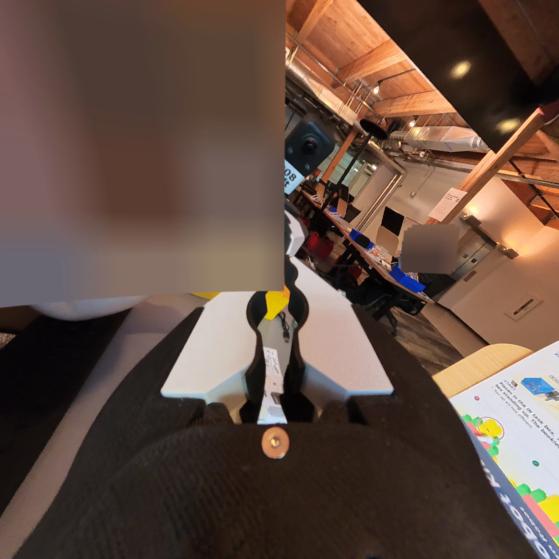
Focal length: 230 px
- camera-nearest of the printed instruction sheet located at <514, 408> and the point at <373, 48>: The printed instruction sheet located at <514, 408>.
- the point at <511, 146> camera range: 2.75 m.
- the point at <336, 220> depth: 3.47 m.
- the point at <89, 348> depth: 0.34 m.
